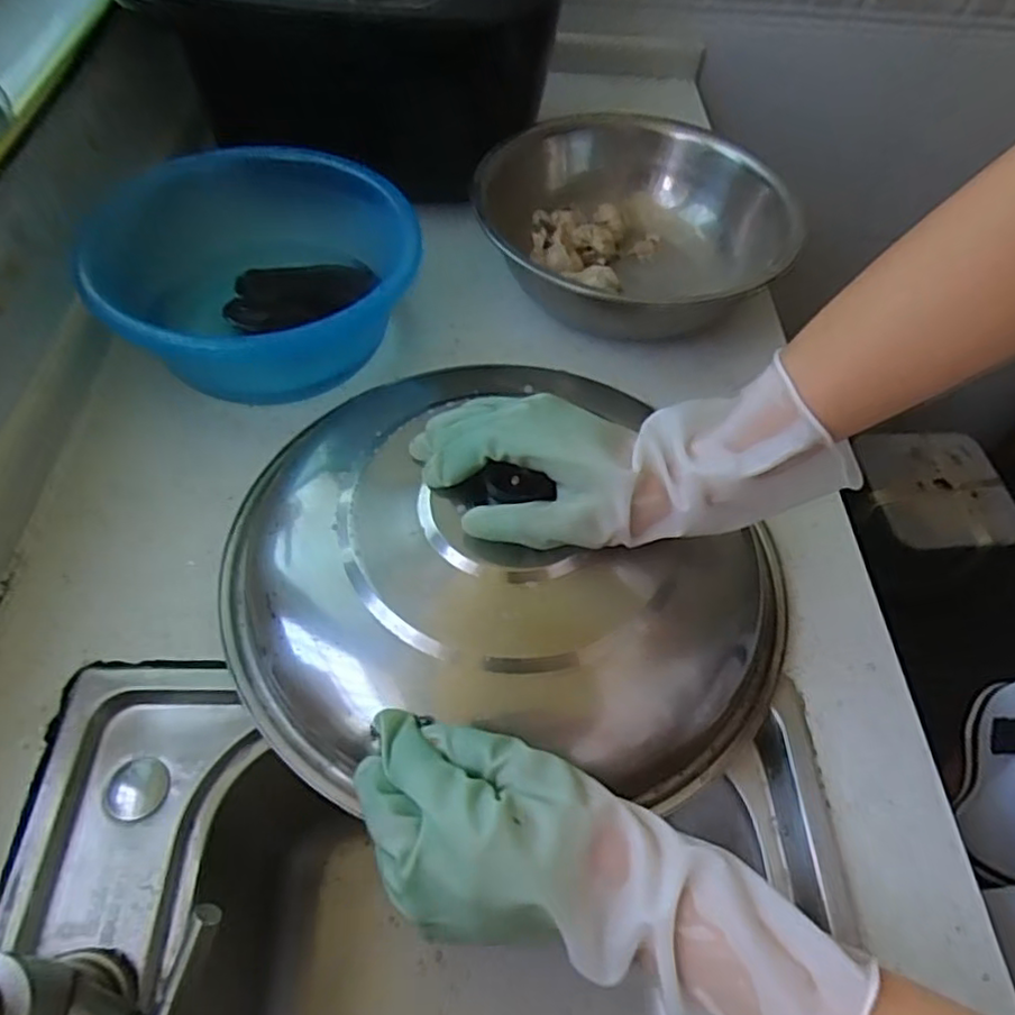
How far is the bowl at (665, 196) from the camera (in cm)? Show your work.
Edges: (479, 223), (803, 223)
Real span ≈ 28.9 cm
Span in the image = 803 - 479 = 324 px
Focal length ≈ 720 px
Distance from the camera = focal length · real span / span in the image = 720 · 28.9 / 324 = 64.2 cm
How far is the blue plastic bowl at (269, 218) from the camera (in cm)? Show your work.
Edges: (74, 272), (418, 272)
Real span ≈ 27.3 cm
Span in the image = 418 - 74 = 344 px
Distance from the camera = focal length · real span / span in the image = 720 · 27.3 / 344 = 57.1 cm
